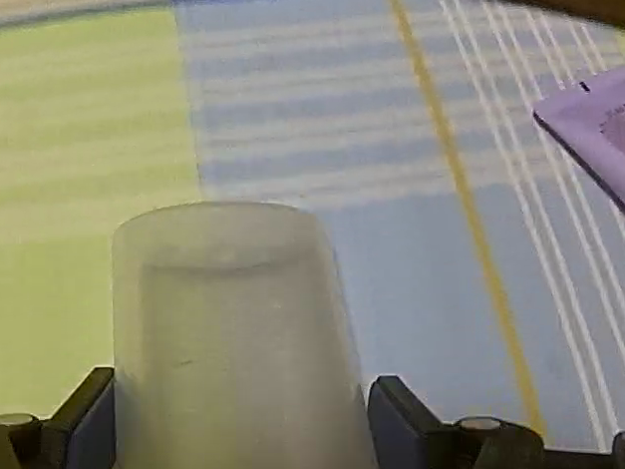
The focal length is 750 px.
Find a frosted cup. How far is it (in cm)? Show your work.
Pixel: (237, 392)
Edge pixels: (115, 384), (356, 375)
Span in the image = √((356 - 115)² + (384 - 375)²) = 241 px
True span ≈ 4.8 cm
Depth = focal length · true span / span in the image = 750 · 4.8 / 241 = 14.9 cm
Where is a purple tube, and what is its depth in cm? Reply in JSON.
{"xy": [614, 122], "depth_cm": 19.5}
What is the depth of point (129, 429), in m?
0.14
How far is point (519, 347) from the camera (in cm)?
17.7
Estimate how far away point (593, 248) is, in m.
0.19
